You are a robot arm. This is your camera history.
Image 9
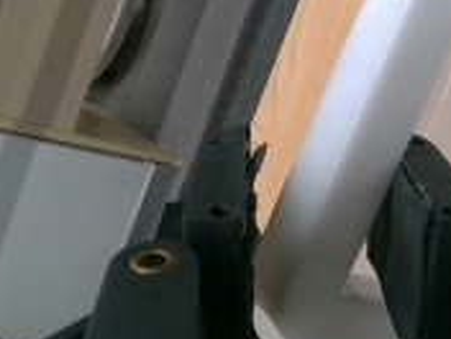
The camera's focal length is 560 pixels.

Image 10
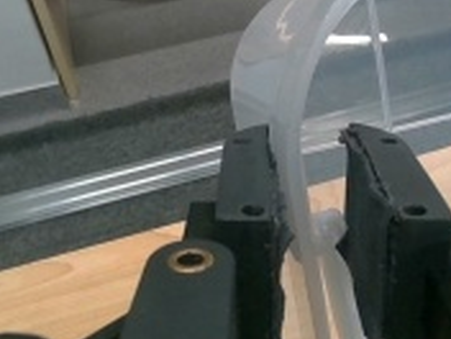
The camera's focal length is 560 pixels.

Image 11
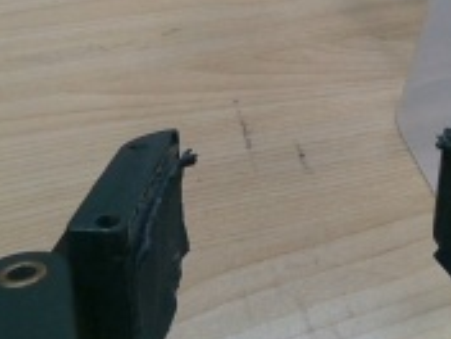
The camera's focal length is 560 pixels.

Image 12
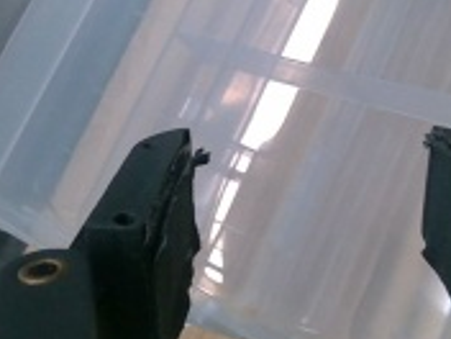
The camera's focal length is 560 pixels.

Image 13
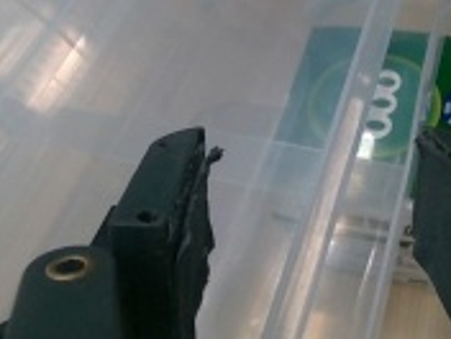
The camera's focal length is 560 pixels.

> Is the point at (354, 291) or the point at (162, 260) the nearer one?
The nearer one is the point at (162, 260).
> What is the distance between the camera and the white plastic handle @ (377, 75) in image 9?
Estimated at 8.8cm.
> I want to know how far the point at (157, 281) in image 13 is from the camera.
Estimated at 7.8cm.
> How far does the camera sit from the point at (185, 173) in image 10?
Roughly 120.9cm from the viewpoint.
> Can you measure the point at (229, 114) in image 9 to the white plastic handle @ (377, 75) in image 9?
Best guess: 138.6cm.
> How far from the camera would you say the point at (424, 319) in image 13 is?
About 25.1cm from the camera.
